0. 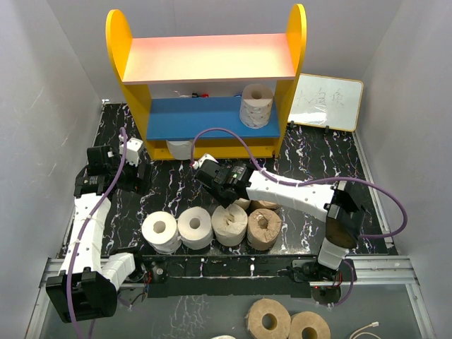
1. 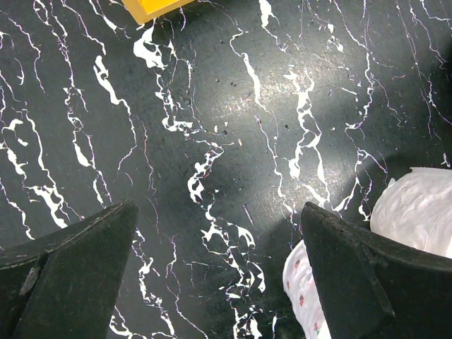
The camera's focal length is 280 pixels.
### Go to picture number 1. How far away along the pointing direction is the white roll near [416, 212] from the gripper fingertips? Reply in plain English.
The white roll near [416, 212] is 44 millimetres ahead.

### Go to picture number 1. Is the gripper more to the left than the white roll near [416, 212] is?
yes

